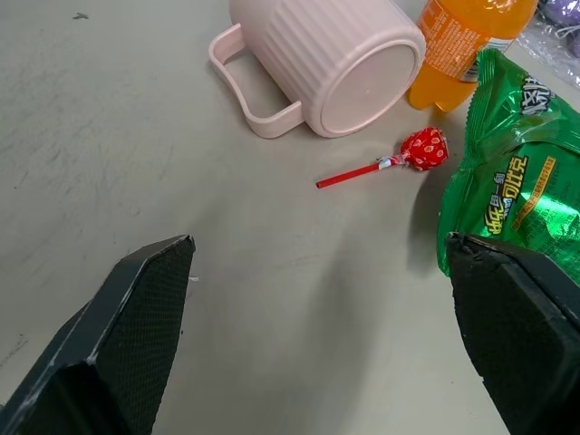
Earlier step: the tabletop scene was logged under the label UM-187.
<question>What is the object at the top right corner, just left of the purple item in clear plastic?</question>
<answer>A bottle of orange drink</answer>
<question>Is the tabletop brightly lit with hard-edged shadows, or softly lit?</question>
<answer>Softly lit, with diffuse shadows</answer>
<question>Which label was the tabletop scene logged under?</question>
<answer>The scene was logged under the label UM-187.</answer>
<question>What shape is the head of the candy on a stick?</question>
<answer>Round, like a ball</answer>
<question>What depth would a depth sensor at the camera report for the surface at (500, 156)? Round it.</question>
<answer>about 0.17 meters</answer>
